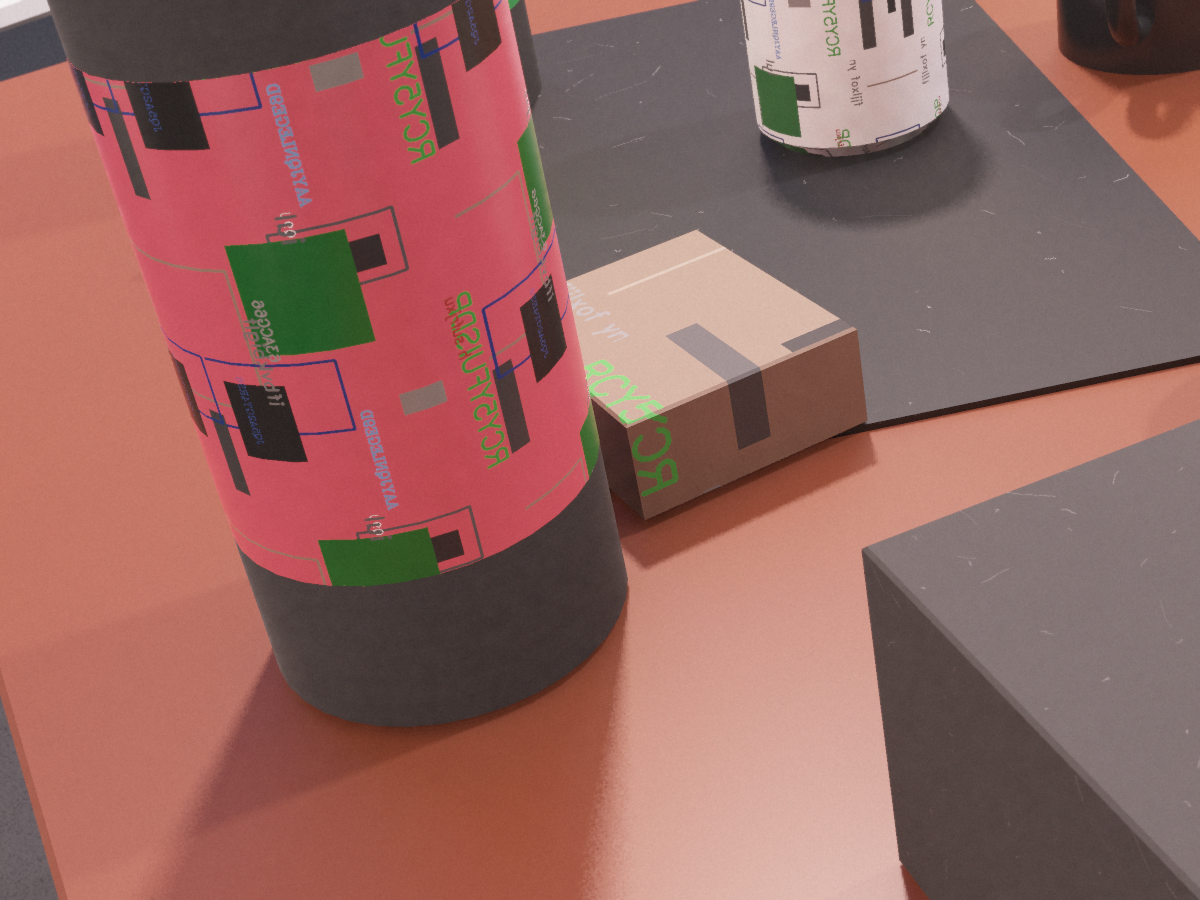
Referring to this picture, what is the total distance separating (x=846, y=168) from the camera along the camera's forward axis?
615 millimetres

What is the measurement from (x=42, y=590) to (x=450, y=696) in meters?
0.145

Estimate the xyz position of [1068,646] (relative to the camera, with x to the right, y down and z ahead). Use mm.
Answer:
(72, 30, 276)

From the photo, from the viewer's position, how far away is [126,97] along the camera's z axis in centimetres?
33.3

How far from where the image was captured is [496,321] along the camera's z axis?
1.195ft

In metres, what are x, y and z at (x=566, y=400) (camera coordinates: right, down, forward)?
(-0.007, -0.011, 0.390)

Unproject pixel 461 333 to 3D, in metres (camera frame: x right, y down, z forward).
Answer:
(-0.028, -0.023, 0.359)

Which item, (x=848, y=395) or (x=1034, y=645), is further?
(x=848, y=395)

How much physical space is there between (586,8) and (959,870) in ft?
1.883

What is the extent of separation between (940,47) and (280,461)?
33.7cm

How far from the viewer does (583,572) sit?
1.333ft

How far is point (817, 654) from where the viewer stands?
15.91 inches

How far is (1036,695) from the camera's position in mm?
268

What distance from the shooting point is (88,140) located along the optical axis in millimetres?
783

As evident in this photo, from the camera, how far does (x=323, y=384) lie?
35.7 cm

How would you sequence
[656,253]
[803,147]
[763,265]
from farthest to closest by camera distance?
[803,147] > [763,265] > [656,253]

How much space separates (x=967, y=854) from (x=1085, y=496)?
65mm

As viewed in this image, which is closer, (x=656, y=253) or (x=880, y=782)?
(x=880, y=782)

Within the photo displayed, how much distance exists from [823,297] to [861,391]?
75 mm

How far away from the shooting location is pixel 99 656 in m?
0.453

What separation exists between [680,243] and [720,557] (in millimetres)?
117

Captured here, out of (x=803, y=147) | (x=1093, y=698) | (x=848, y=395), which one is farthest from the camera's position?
(x=803, y=147)

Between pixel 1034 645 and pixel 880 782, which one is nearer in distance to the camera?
pixel 1034 645
